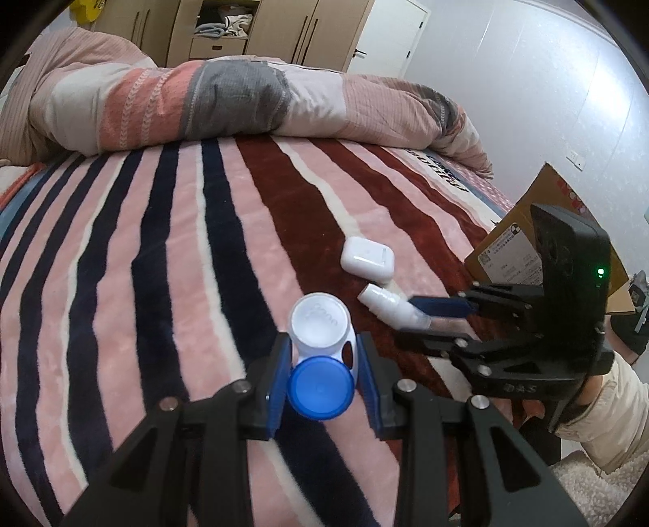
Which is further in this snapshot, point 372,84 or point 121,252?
point 372,84

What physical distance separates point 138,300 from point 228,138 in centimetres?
37.5

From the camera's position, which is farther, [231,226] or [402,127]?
[402,127]

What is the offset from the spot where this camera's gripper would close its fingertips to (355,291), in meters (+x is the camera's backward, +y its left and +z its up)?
(-0.084, -0.028, 0.020)

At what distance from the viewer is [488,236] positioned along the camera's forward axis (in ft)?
0.83

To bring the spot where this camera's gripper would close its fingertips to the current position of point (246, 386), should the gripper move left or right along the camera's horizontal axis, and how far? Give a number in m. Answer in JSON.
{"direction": "left", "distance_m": 0.026}

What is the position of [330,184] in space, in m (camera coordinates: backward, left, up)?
(-0.325, -0.009, 0.124)

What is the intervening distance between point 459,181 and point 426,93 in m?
0.33

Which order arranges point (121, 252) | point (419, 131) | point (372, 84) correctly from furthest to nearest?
1. point (419, 131)
2. point (372, 84)
3. point (121, 252)

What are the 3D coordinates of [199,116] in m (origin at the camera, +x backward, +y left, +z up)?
(-0.318, 0.209, 0.266)

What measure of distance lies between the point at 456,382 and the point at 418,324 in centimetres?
6.6

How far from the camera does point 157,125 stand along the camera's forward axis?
0.29 metres

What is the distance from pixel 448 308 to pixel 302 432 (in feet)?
0.48

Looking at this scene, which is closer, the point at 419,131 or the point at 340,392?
the point at 340,392

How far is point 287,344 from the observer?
0.357 ft

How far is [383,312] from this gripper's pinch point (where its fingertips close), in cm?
7.8

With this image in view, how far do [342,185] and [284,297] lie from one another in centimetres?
20.8

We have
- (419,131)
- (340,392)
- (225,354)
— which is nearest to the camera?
(340,392)

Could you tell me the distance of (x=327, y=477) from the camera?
112 millimetres

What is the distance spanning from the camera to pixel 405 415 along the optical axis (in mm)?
67

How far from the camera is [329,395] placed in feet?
0.31

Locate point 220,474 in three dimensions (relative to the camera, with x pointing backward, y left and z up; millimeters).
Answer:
(-40, 24, -47)

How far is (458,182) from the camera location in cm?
58.9

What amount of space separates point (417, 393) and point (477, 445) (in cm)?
2.8

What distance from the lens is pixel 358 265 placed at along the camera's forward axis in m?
0.22

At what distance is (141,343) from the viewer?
0.430 feet

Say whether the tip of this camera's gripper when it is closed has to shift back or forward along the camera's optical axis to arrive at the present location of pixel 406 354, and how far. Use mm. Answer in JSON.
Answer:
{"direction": "forward", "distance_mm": 55}
